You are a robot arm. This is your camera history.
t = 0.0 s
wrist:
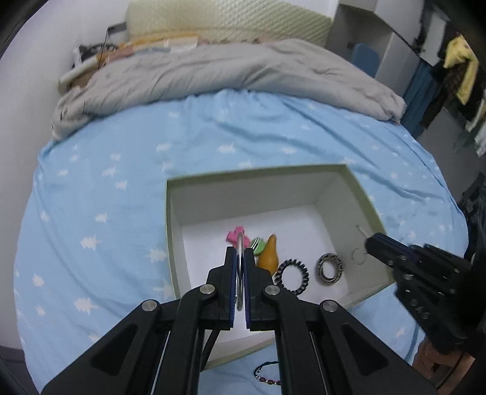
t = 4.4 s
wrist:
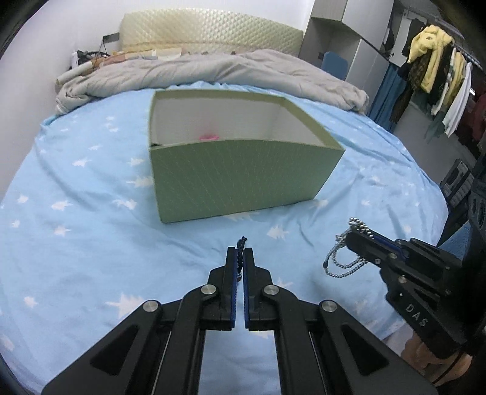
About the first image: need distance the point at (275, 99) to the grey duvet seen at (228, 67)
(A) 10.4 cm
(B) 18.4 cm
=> (B) 18.4 cm
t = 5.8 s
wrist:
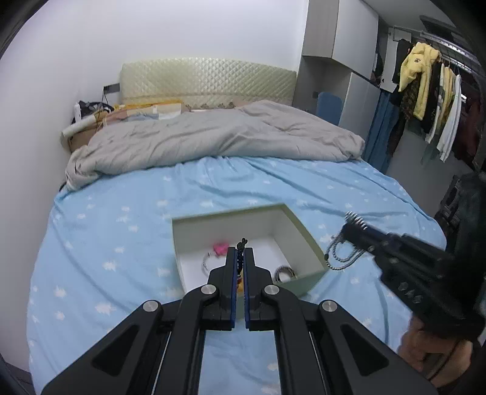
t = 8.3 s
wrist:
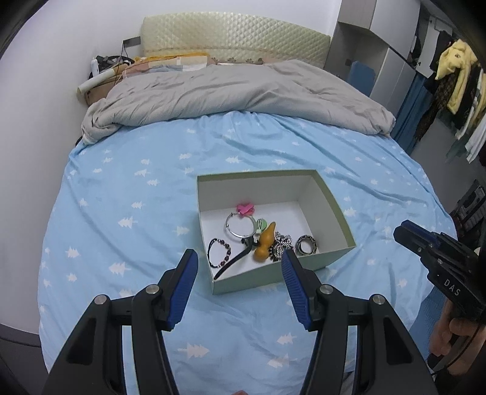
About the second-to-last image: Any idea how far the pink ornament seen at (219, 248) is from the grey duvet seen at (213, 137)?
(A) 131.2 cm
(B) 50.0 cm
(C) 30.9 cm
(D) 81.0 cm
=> (B) 50.0 cm
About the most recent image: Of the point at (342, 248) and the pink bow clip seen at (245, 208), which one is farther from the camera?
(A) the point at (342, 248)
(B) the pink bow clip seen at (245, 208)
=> (B) the pink bow clip seen at (245, 208)
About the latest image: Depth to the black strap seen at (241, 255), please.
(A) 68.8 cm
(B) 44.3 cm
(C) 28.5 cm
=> (C) 28.5 cm
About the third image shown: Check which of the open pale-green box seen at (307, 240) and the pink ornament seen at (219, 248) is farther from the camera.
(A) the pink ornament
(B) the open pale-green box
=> (A) the pink ornament
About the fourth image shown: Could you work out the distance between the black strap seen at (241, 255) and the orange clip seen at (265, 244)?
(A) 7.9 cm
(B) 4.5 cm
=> (A) 7.9 cm
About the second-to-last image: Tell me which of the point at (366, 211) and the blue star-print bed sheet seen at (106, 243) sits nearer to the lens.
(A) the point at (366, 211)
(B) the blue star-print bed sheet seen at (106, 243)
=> (B) the blue star-print bed sheet seen at (106, 243)
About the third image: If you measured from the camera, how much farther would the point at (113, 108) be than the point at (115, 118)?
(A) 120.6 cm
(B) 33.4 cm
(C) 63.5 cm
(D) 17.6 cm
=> (D) 17.6 cm
